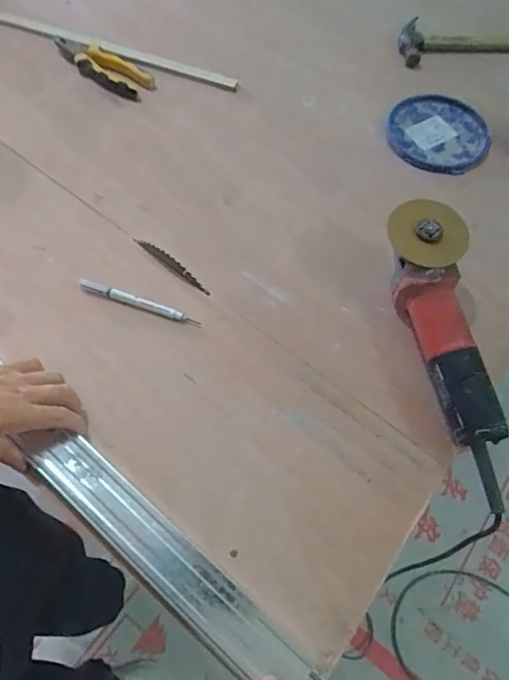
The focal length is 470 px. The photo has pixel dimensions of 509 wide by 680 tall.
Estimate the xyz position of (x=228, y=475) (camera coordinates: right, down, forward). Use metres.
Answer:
(-0.029, 0.147, 0.509)

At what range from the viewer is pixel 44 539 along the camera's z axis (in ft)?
2.14

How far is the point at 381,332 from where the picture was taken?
0.59 m

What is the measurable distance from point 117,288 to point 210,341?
0.14m

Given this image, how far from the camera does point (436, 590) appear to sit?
113.2 centimetres

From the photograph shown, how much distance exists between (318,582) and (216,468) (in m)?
0.15

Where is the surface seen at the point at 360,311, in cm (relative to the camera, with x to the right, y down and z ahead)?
(13.7, -3.7, 60.4)

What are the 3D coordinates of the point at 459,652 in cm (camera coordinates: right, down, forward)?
(46.8, 71.3, 106.9)

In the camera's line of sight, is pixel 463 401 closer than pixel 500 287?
Yes

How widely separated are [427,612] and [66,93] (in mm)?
1311

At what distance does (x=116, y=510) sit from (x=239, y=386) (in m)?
0.18

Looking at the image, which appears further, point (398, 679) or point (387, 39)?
point (398, 679)

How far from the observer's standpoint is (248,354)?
0.56 m

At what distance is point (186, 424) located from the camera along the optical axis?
529 mm

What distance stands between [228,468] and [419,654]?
895mm

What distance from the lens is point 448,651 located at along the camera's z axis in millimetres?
1070

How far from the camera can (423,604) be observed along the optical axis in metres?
1.12

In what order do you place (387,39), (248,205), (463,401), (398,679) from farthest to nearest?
(398,679), (387,39), (248,205), (463,401)

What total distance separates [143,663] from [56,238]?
914mm

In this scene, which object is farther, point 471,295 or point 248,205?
point 248,205

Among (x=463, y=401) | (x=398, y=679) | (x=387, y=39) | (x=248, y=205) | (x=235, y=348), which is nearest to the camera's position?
(x=463, y=401)

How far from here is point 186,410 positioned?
21.03 inches

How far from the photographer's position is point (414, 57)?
0.84 meters
